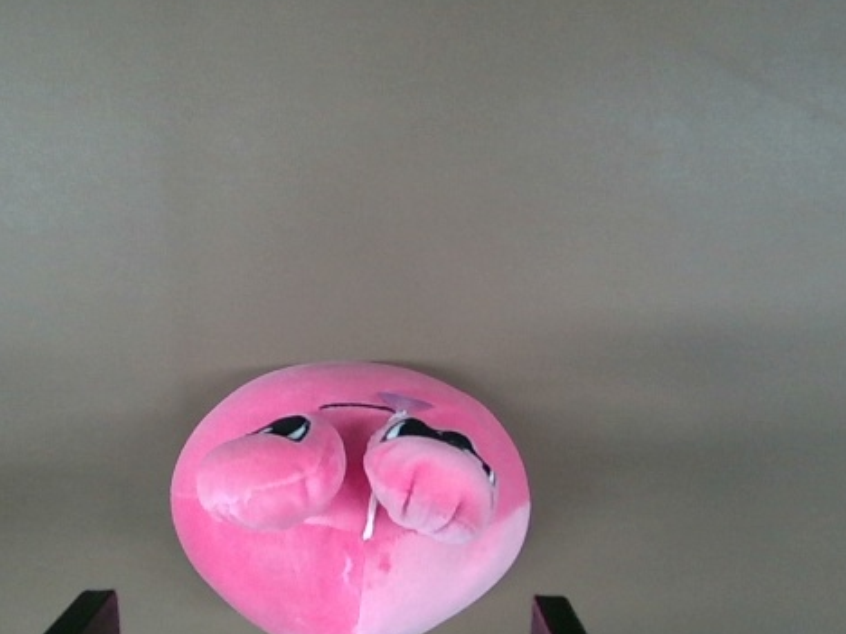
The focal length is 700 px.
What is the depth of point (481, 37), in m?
0.40
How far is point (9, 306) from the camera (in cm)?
42.3
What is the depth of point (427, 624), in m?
0.34
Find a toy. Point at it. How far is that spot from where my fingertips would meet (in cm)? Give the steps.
Where the fingertips would meet: pixel (332, 613), depth ~ 16.4 cm
Toy: pixel (351, 499), depth ~ 28.9 cm
Forward = object depth - fingertip depth = 28.9 - 16.4 = 12.5 cm
Right of the fingertips ~ 0.0 cm
Down from the fingertips ~ -0.2 cm
Total distance = sqrt(forward**2 + right**2 + down**2) = sqrt(12.5**2 + 0.0**2 + (-0.2)**2) = 12.5 cm
